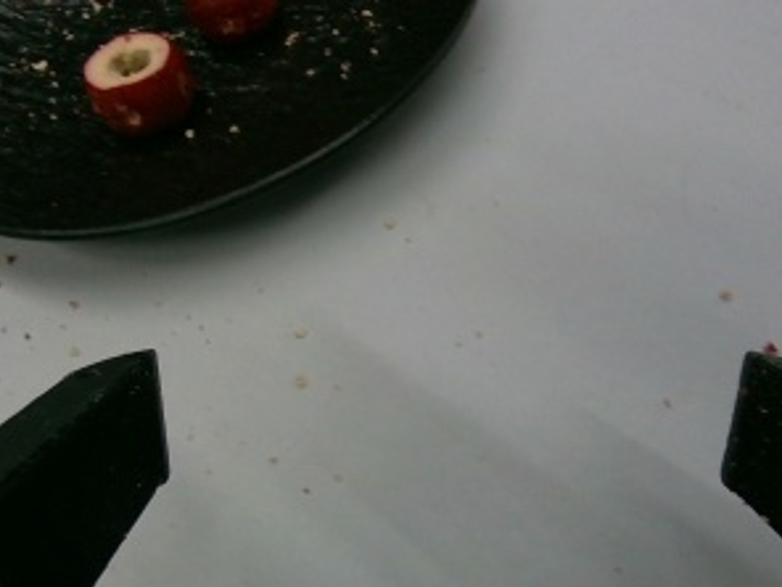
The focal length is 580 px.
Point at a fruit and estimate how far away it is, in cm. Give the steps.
Location: (138, 80)
Endpoints: (121, 35), (157, 131)
Size in the image = √((157 − 121)² + (131 − 35)²) = 103 px
True size ≈ 3.1 cm
Depth = focal length × true size ÷ size in the image = 580 × 3.1 ÷ 103 = 17.5 cm
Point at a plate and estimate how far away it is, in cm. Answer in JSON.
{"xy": [1, 170], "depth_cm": 17.2}
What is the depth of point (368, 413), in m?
0.135
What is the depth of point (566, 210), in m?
0.153
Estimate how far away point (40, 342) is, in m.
0.160
